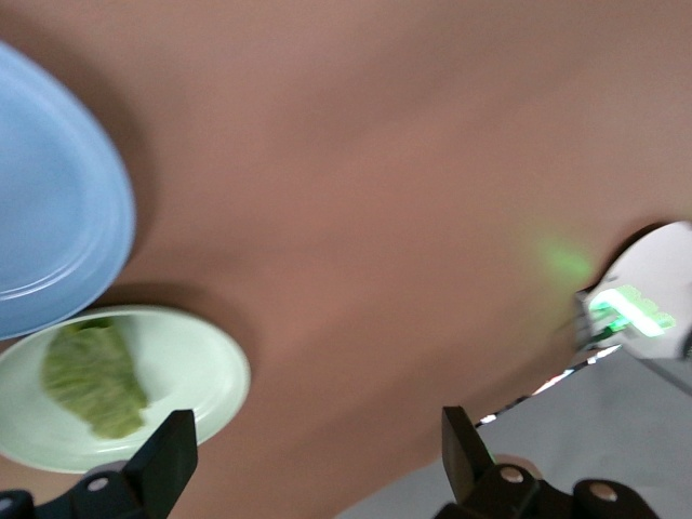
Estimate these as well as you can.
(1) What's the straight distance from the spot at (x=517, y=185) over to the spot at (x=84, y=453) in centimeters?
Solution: 47.4
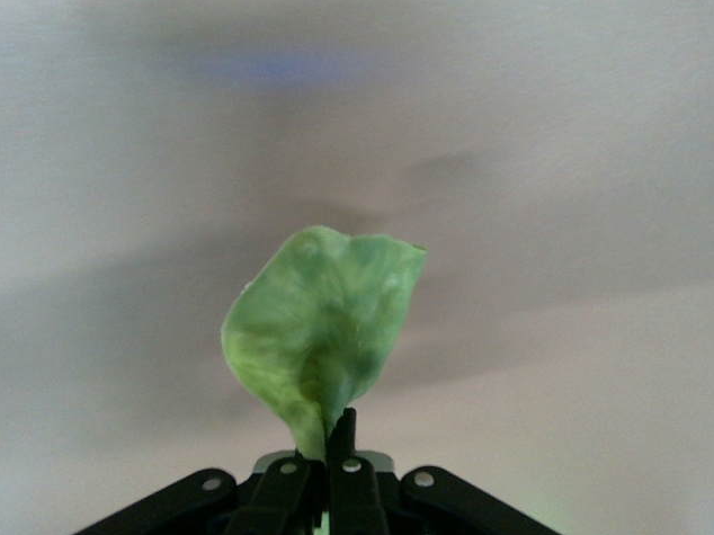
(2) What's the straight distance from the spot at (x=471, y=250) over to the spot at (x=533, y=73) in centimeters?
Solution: 7.2
